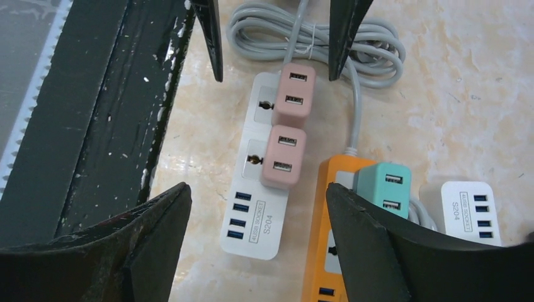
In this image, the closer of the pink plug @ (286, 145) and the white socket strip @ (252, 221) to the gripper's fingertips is the pink plug.
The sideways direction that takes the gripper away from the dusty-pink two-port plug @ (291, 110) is left.
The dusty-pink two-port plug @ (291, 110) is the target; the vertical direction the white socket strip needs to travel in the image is up.
